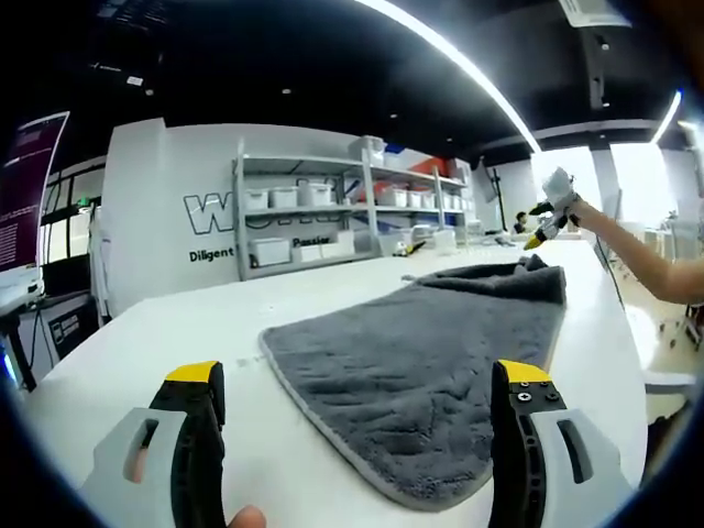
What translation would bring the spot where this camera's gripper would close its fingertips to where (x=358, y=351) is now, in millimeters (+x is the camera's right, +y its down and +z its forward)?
(5, 44, 112)

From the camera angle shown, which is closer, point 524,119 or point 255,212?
point 255,212

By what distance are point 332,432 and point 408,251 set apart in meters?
1.22

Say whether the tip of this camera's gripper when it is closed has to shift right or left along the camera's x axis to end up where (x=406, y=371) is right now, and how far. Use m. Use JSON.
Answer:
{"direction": "right", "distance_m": 0.047}

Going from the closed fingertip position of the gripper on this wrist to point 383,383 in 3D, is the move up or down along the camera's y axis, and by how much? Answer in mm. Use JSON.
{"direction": "down", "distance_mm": 48}

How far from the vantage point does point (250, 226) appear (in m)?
2.52

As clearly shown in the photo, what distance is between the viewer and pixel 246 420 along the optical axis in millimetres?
131

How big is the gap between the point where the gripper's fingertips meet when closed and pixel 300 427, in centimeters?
7.3

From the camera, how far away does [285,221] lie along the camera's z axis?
2.79m

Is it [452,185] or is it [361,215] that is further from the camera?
[452,185]

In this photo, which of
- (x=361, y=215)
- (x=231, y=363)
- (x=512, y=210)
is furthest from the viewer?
(x=512, y=210)

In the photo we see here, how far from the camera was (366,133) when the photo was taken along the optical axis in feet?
11.10

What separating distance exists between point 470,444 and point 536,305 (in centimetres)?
27.4

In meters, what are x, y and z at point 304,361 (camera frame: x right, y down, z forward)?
(-0.054, 0.102, 0.223)

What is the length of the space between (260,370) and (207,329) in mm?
209

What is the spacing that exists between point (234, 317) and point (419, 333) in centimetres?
35.0

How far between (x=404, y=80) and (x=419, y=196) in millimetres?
1761

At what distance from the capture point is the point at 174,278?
198.6 centimetres

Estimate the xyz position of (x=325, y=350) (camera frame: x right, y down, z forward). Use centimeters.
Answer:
(-3.5, 9.8, 24.6)

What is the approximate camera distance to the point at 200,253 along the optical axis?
2.19m

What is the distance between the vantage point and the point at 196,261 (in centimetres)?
216.0

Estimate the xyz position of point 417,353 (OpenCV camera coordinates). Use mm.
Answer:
(61, 90, 214)

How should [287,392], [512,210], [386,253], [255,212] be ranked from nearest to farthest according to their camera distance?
[287,392]
[255,212]
[386,253]
[512,210]

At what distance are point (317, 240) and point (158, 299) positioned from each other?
8.109ft

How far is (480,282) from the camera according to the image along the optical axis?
1.395 feet

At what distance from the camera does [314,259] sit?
2.44m

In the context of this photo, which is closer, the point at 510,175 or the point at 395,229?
the point at 395,229
